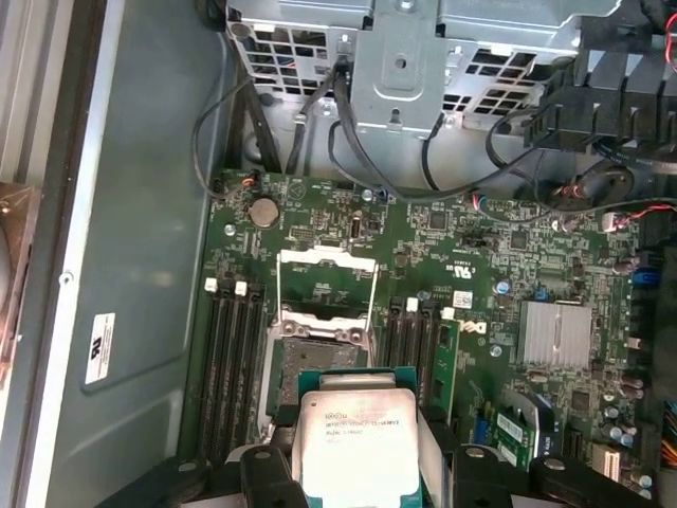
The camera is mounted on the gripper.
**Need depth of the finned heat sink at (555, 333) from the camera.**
Around 11.1 inches

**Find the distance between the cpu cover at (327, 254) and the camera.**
Around 11.6 inches

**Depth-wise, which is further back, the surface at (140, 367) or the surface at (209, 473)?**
The surface at (140, 367)

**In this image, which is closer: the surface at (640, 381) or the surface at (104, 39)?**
The surface at (104, 39)

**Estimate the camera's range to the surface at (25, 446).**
Around 5.7 inches

